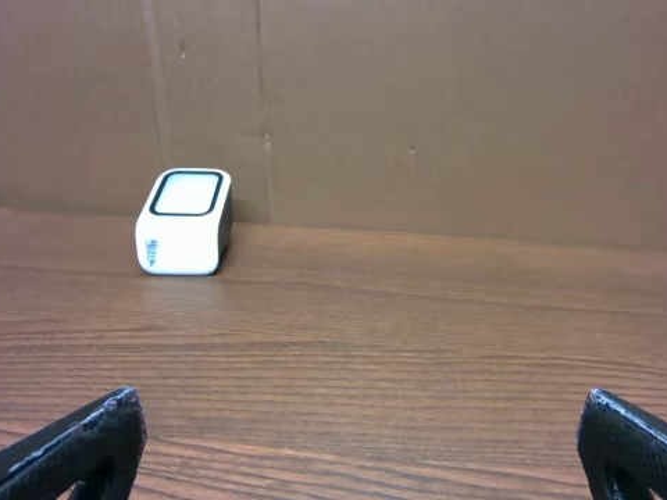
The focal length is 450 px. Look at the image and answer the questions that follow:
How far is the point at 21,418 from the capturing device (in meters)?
0.332

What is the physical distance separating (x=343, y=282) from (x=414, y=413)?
0.198 meters

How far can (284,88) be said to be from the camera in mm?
577

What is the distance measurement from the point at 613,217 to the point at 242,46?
0.536 m

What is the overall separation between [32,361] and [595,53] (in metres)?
0.656

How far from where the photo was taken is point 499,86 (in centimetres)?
54.0

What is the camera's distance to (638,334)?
1.381 feet

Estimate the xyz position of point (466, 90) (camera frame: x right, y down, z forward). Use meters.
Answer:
(0.165, -0.197, 0.548)

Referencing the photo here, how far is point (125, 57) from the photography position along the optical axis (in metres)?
0.588

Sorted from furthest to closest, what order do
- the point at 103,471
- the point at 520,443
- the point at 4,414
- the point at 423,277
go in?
the point at 423,277 → the point at 4,414 → the point at 520,443 → the point at 103,471

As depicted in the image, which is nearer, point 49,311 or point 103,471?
point 103,471

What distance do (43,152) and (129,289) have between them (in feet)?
1.050

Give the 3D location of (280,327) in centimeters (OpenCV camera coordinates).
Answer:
(-5.0, 7.3, 43.2)

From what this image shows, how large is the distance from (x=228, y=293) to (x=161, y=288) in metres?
0.075

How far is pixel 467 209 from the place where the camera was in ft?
2.013

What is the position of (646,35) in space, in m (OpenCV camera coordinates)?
(0.360, -0.247, 0.492)

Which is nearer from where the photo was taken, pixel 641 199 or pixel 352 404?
pixel 352 404

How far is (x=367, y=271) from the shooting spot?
530 mm

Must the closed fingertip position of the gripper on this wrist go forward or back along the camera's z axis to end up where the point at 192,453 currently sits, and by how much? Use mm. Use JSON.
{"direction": "forward", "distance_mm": 208}

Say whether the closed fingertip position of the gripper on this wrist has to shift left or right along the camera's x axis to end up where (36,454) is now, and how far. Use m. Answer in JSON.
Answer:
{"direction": "left", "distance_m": 0.049}

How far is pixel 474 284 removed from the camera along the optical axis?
1.656 ft

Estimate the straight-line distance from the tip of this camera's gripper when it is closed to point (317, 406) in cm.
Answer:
25.9

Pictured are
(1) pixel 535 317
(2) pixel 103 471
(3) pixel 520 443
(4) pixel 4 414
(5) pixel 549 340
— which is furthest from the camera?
(1) pixel 535 317

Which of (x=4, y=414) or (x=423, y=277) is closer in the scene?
(x=4, y=414)

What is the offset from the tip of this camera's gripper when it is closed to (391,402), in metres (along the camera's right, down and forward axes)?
(0.039, 0.082, 0.249)

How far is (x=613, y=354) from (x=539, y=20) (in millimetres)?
377

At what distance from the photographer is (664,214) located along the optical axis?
0.578 m
